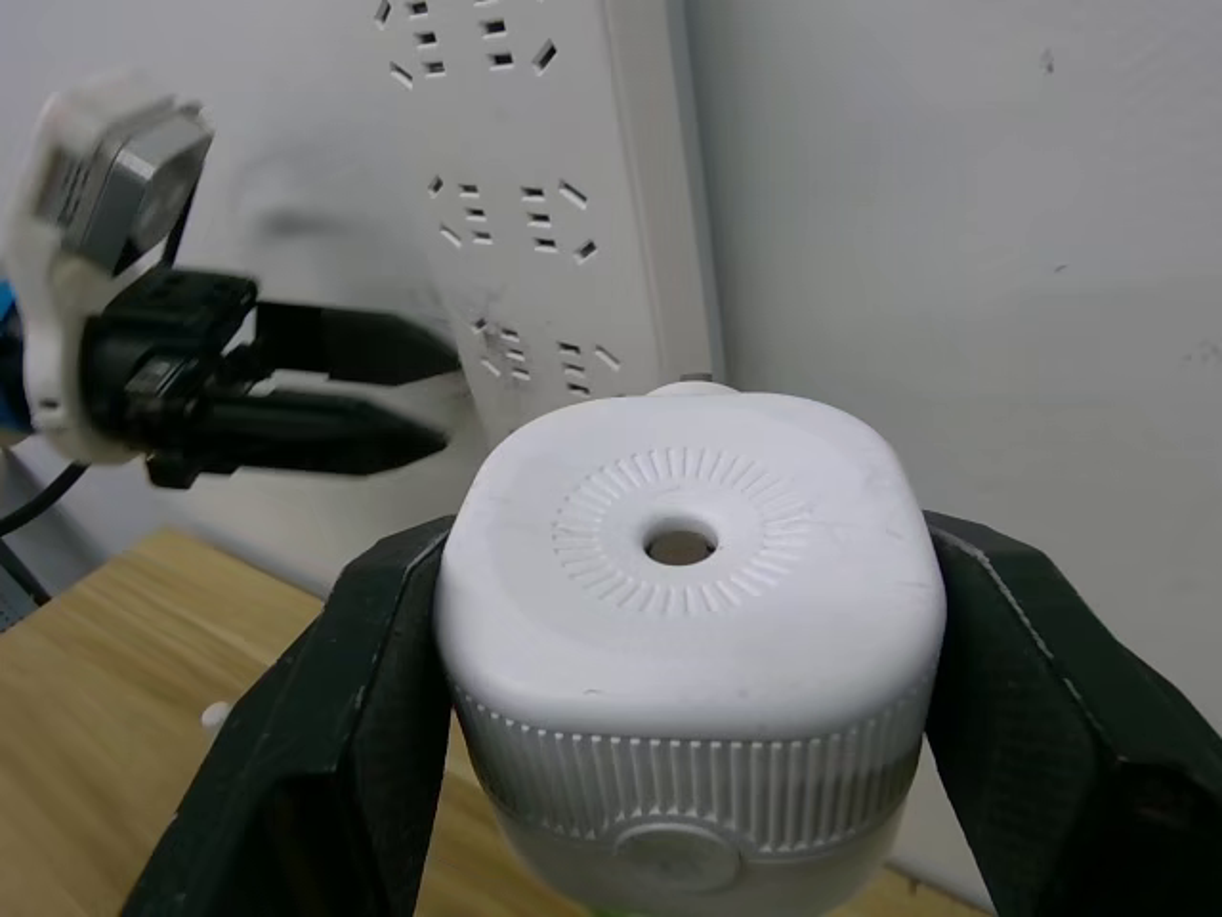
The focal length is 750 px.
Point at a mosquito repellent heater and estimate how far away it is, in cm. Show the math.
Position in the image: (694, 602)
Edges: (442, 650), (938, 650)
Apparent size = 938 − 442 = 496 px
Real size ≈ 5.0 cm
Depth = focal length × real size ÷ apparent size = 750 × 5.0 ÷ 496 = 7.6 cm
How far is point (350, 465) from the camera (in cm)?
22.9
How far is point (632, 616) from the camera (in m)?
0.077
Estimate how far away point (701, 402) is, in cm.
10.9
